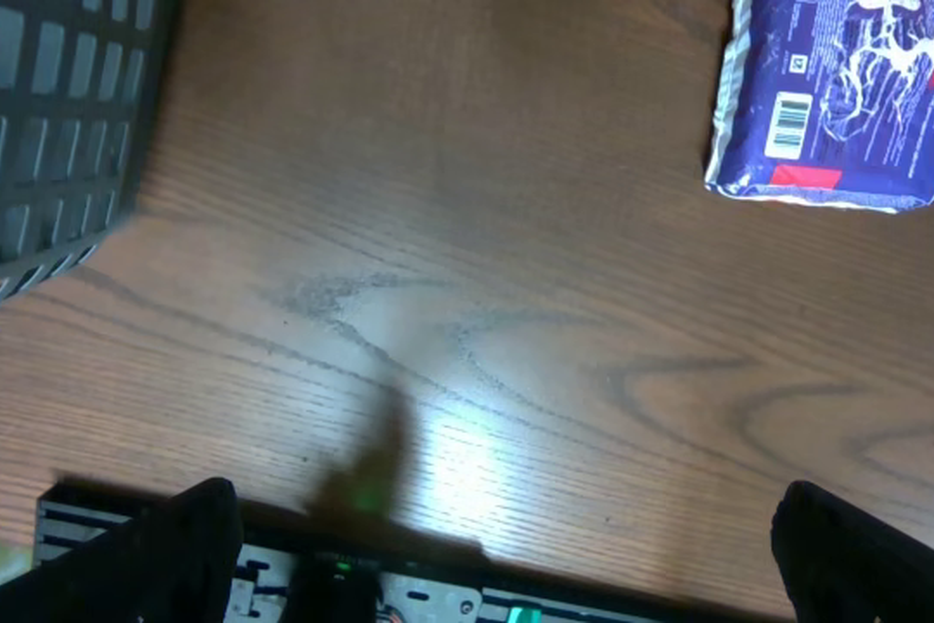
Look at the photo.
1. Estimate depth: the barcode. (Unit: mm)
The depth of the barcode is 292 millimeters.
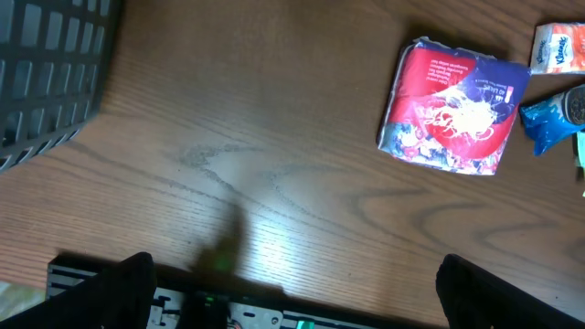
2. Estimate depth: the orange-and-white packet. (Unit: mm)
The depth of the orange-and-white packet is 319 millimeters.
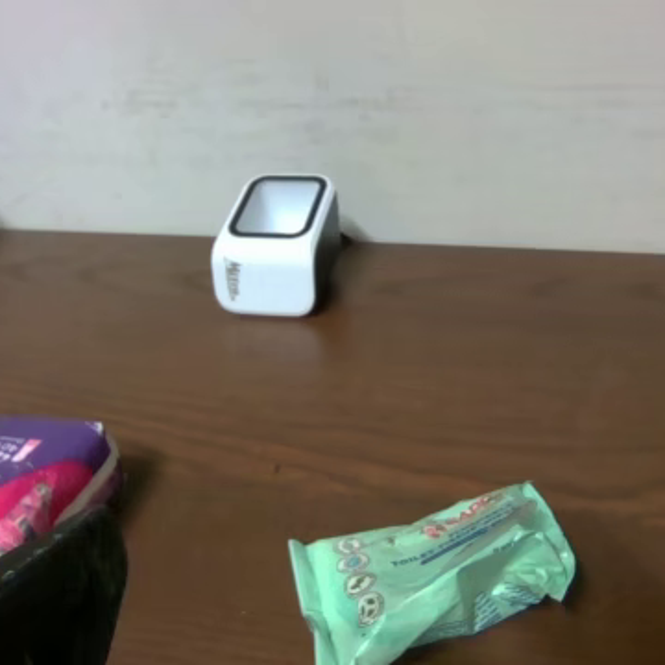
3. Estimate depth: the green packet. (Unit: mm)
The depth of the green packet is 243 millimeters.
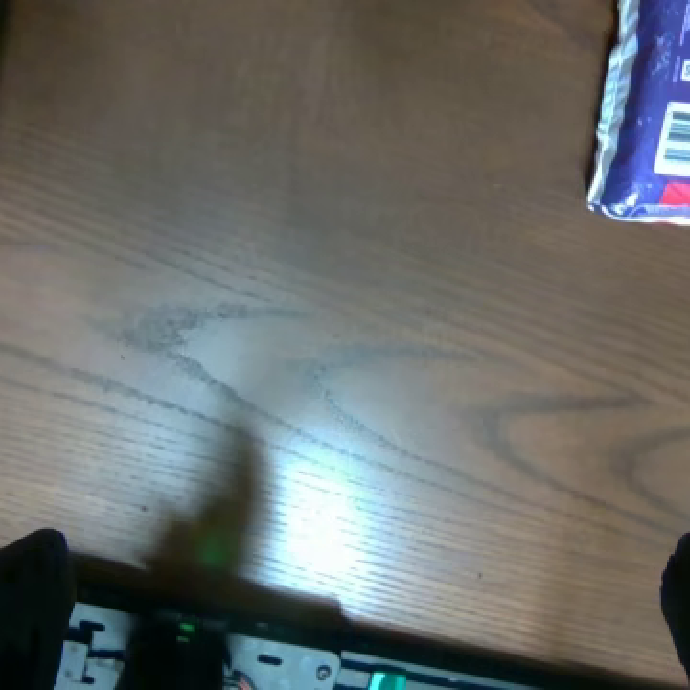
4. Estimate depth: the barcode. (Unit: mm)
The depth of the barcode is 292 millimeters.
